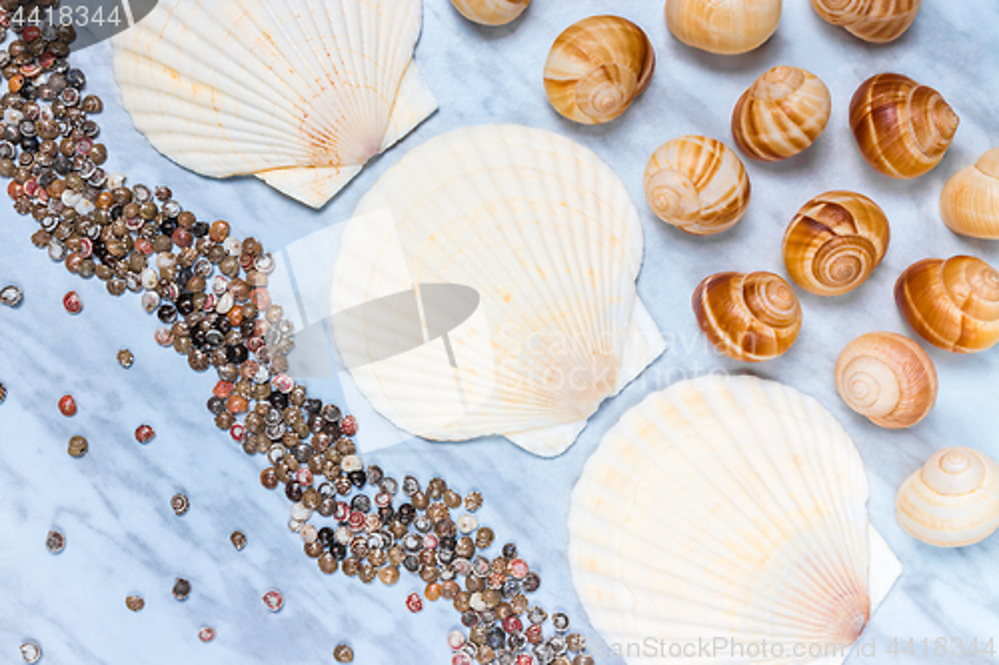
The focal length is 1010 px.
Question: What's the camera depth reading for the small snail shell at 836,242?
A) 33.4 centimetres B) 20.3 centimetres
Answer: A

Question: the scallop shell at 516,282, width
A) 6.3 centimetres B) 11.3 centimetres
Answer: B

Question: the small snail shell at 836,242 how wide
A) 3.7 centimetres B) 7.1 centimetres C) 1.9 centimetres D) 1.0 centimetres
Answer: A

